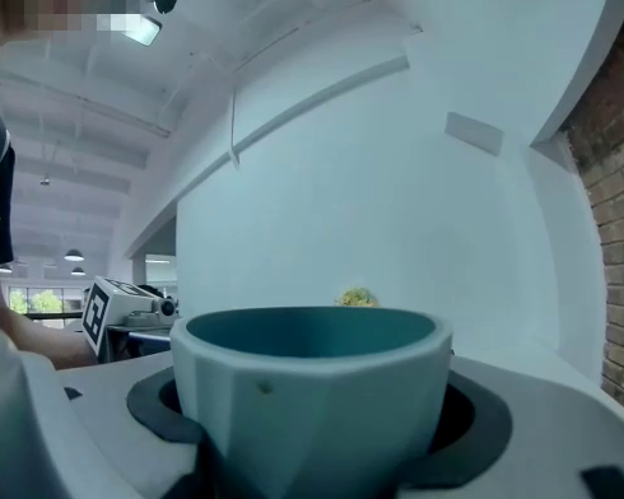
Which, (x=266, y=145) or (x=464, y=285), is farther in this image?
(x=266, y=145)

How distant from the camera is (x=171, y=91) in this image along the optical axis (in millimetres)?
1582

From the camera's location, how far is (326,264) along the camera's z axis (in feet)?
2.85

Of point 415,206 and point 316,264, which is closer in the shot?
point 415,206

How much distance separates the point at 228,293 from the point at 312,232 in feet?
2.40

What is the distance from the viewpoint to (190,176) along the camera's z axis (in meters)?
1.57

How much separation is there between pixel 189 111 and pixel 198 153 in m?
1.02

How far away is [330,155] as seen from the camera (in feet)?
2.96

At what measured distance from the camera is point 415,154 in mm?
700

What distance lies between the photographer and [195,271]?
4.763 ft

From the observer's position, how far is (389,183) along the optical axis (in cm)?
75.2

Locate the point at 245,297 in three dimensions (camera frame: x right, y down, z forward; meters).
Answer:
(-0.408, 0.292, 1.124)

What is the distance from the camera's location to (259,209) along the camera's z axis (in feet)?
3.66

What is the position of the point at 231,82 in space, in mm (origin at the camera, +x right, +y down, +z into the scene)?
(-762, -1569, 1383)

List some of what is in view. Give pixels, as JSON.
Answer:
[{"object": "cup", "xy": [310, 409]}]

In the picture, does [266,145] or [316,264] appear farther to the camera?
[266,145]

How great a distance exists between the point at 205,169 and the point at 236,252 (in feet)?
2.73

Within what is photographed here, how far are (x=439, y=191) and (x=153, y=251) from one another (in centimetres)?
558.2
